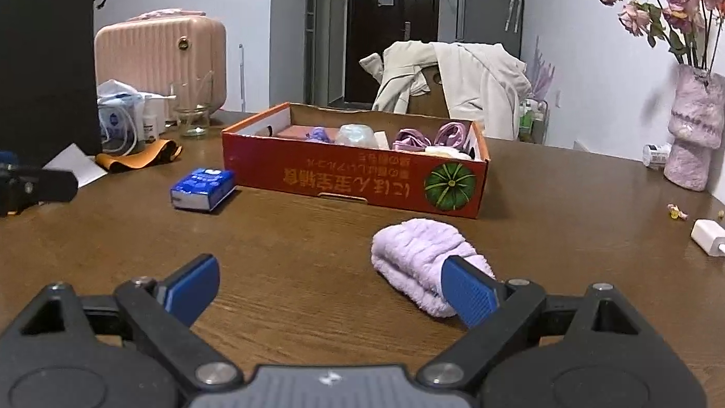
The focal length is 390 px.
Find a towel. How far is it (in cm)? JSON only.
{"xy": [422, 262], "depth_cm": 27.3}
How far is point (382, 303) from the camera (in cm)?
28.5
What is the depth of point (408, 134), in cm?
59.3
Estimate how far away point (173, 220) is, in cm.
39.9
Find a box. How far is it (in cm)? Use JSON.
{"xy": [357, 176], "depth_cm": 44.3}
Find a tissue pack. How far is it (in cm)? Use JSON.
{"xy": [203, 189], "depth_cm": 41.9}
